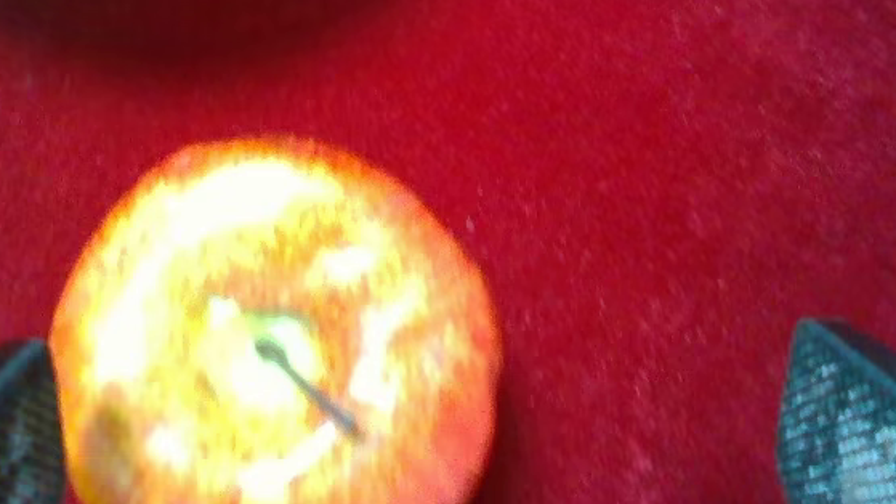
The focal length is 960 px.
Operator: Please report the distance between the fingertips and the apple at pixel (x=276, y=345). In millimeters, please. Number only.
Robot: 31
